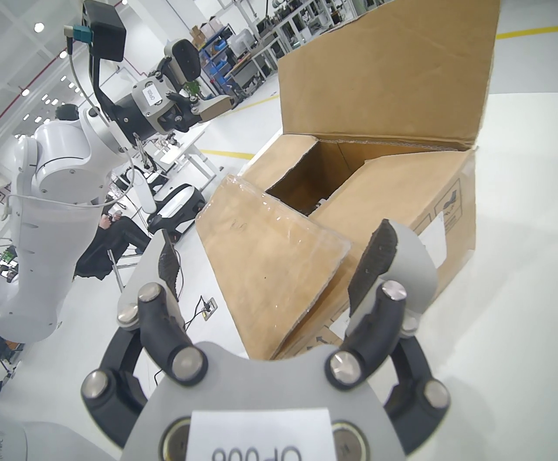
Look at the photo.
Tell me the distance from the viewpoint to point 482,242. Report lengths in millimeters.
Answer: From the viewpoint of this photo, point 482,242 is 238 mm away.
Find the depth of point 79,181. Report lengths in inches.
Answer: The camera sees point 79,181 at a depth of 10.9 in.
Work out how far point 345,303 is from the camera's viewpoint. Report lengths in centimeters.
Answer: Point 345,303 sits 14.7 cm from the camera.
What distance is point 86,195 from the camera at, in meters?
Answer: From where the picture was taken, point 86,195 is about 0.298 m away.
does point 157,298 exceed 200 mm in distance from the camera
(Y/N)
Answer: N
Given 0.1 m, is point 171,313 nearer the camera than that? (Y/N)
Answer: Y
